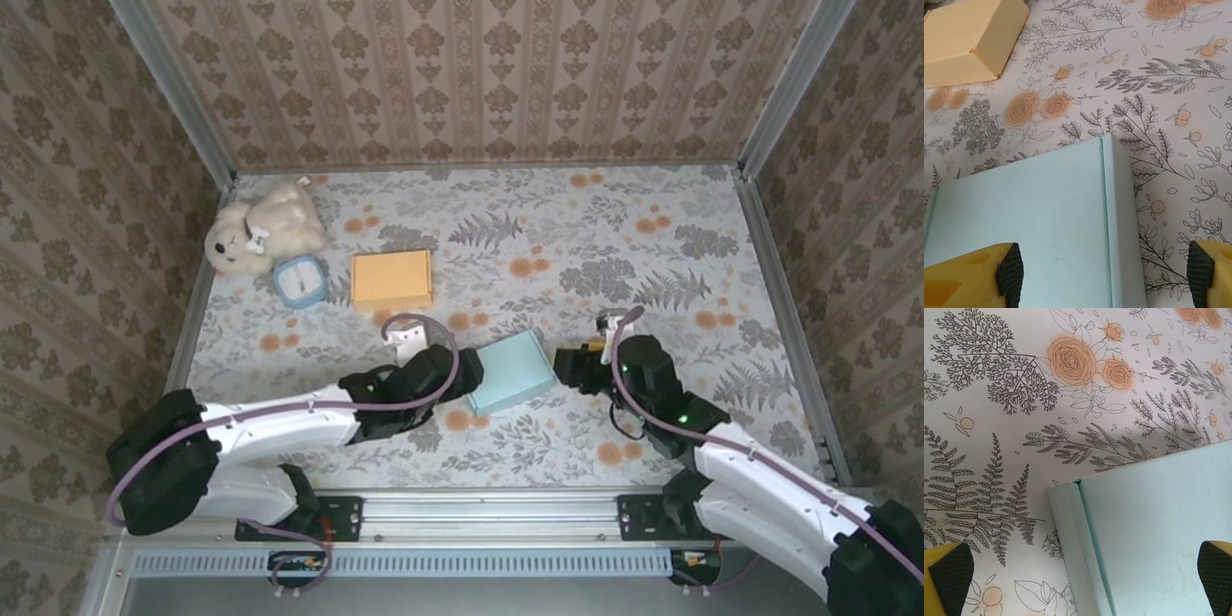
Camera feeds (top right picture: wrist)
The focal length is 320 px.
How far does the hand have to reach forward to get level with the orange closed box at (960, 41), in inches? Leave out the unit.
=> 11.2
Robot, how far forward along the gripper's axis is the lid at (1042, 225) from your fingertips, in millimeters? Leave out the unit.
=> 78
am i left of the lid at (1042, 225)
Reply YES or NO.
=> NO
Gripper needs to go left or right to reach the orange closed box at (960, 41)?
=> left
